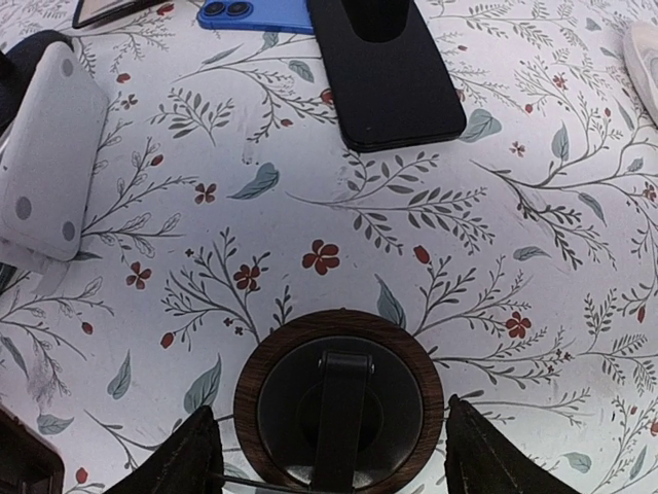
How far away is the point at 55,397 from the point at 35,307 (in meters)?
0.053

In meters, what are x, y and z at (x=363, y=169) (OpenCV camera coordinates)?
(0.017, -0.039, 0.175)

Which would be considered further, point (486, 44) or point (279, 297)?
point (486, 44)

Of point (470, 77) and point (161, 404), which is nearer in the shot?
point (161, 404)

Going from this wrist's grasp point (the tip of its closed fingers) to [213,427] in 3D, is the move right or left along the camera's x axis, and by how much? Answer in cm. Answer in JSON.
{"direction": "left", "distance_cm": 3.2}

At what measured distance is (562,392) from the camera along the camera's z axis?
146mm

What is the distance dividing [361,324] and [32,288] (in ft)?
0.618

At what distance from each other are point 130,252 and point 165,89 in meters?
0.105

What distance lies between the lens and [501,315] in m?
0.157

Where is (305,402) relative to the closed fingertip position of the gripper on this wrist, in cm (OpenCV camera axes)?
(-1.1, 0.9, 3.3)

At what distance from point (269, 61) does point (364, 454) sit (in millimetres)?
214

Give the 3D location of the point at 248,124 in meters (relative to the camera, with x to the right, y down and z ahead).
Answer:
(-0.045, -0.066, 0.181)

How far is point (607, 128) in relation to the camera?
192 millimetres

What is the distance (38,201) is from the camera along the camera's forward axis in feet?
0.405

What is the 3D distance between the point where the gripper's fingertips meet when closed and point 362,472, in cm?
4.4

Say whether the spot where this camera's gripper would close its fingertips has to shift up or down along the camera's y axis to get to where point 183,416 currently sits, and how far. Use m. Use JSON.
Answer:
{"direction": "down", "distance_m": 0.028}

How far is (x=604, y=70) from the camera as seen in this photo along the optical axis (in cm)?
21.0

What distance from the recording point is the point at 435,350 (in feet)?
0.500

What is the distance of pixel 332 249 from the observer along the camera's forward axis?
0.538 feet

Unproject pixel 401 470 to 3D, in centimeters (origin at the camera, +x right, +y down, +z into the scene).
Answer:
(2.9, 9.1, 12.0)

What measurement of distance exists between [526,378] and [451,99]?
0.154 meters

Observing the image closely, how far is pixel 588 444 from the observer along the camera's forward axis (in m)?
0.138

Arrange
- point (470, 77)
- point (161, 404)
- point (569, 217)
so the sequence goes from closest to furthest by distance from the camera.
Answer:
point (161, 404)
point (569, 217)
point (470, 77)

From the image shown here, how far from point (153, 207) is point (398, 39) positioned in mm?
171

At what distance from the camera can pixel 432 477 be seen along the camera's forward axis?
0.446 ft

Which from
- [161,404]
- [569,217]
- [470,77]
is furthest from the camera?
[470,77]
